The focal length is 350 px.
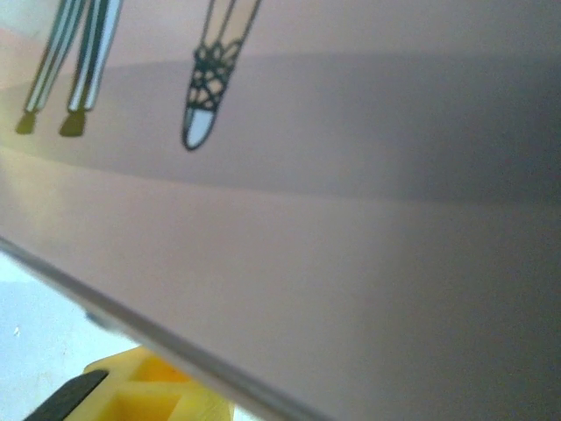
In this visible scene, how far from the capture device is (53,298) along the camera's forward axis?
0.20m

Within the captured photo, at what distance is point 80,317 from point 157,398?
0.15 metres

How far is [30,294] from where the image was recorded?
0.705 feet

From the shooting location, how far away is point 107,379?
0.199 ft

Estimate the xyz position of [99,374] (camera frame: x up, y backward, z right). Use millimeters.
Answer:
(-30, -62, -33)

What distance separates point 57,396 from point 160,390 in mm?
16

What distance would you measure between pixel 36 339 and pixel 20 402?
35mm

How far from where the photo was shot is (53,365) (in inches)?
7.34

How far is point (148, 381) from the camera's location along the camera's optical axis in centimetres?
6.2

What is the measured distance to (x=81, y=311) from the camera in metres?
0.18

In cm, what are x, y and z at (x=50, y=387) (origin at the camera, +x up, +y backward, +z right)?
(-9.6, -18.5, -12.4)

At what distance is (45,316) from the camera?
0.20 metres

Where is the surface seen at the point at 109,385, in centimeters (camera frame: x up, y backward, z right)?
(-3.0, -5.9, -2.9)

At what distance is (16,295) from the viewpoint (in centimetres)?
22.5

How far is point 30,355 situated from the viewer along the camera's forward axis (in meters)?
0.20
